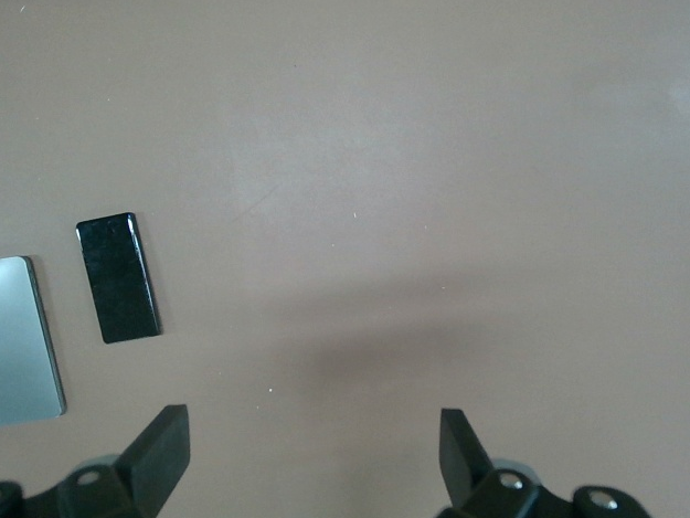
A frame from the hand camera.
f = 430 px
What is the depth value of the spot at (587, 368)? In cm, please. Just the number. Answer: 55
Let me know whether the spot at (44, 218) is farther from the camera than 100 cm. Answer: no
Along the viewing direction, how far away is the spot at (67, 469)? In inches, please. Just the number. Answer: 22
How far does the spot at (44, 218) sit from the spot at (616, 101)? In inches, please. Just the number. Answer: 28
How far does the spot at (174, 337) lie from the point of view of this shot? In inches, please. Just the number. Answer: 21
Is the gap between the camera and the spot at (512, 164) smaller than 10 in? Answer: no
